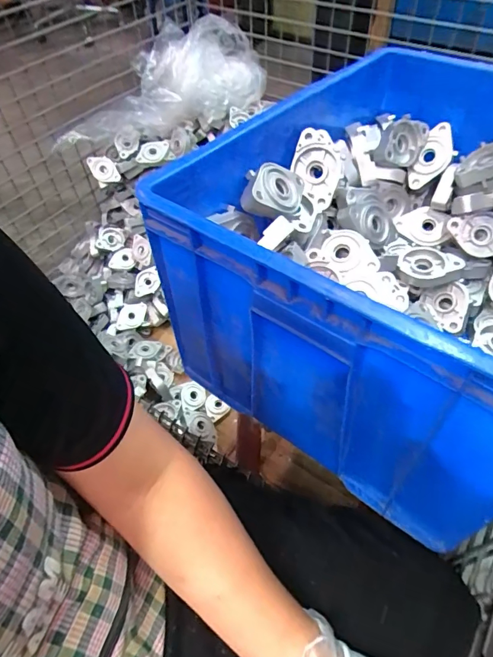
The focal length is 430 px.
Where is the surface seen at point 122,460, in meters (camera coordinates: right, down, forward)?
(-0.094, 0.100, 0.323)

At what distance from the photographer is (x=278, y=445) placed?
101.1 cm

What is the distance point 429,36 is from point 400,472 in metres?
1.083

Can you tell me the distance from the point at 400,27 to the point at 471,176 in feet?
2.160

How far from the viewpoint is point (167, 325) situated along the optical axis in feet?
4.054

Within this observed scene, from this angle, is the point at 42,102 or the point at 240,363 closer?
the point at 240,363

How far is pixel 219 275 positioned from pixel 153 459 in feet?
0.564

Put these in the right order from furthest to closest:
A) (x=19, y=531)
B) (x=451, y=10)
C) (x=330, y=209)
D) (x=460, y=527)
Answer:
(x=451, y=10)
(x=330, y=209)
(x=460, y=527)
(x=19, y=531)

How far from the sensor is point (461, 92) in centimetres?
63.1

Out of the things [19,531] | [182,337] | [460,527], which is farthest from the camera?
[182,337]

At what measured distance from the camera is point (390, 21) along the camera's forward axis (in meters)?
1.016

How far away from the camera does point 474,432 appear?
304 millimetres

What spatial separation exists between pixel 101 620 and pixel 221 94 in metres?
1.196

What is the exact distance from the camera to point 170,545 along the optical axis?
34.2cm

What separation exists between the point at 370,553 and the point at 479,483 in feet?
0.451

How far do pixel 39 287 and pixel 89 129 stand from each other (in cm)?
100.5

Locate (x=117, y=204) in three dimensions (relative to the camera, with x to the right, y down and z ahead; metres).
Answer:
(-0.390, -0.374, 1.282)

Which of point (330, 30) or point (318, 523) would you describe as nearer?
point (318, 523)

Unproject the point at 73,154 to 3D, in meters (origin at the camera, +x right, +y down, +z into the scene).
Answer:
(-0.485, -0.486, 1.189)

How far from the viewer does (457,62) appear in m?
0.616

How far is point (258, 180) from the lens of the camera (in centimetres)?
49.1

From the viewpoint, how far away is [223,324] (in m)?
0.457

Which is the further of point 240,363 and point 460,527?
point 240,363
